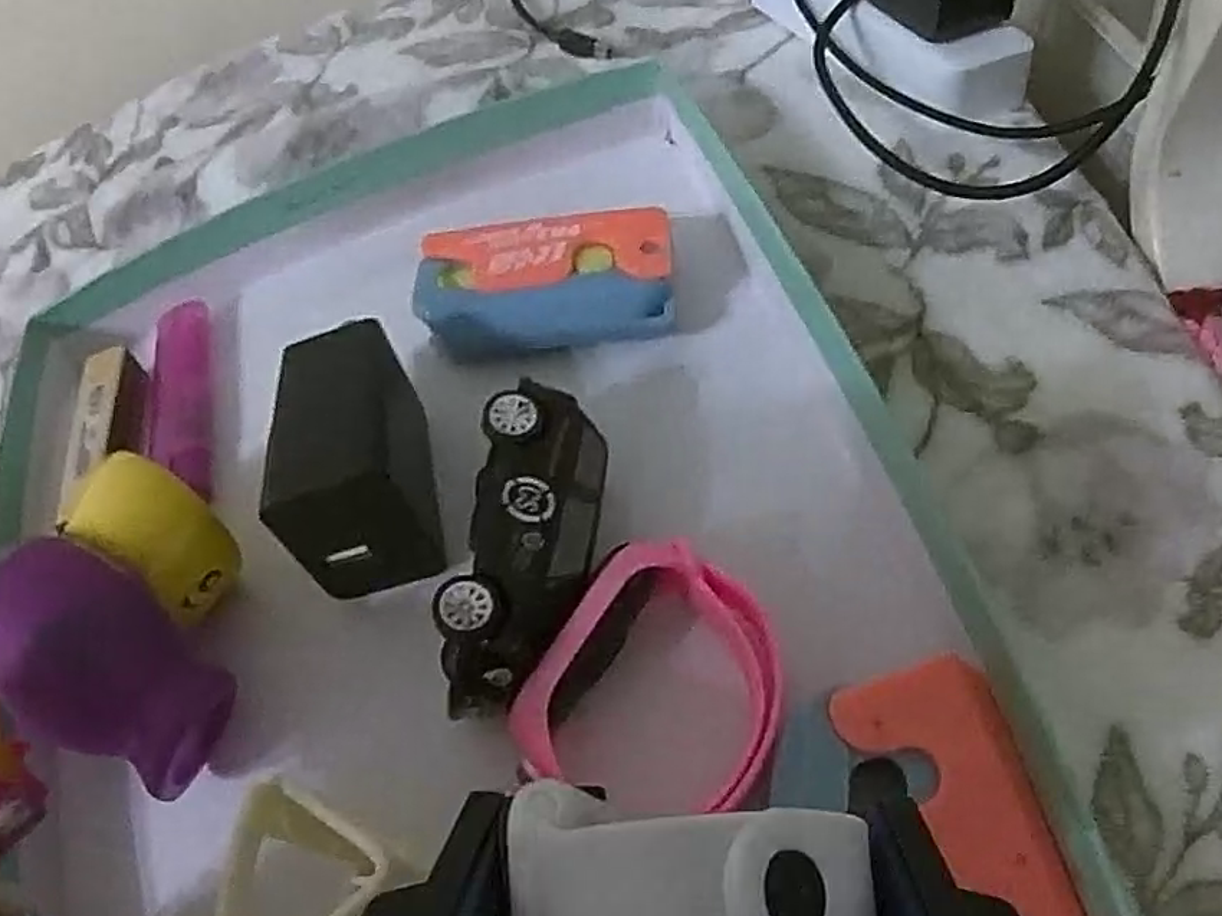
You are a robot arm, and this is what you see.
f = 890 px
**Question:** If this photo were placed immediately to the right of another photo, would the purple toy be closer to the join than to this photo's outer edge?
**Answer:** yes

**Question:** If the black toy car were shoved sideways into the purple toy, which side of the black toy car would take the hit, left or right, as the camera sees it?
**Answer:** left

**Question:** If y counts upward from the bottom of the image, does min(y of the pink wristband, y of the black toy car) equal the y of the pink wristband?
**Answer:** yes

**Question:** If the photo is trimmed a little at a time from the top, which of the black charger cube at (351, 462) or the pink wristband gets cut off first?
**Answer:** the black charger cube

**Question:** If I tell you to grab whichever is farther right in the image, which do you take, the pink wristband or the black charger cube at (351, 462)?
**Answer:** the pink wristband

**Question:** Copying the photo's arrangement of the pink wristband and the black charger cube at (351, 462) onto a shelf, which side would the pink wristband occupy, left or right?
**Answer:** right

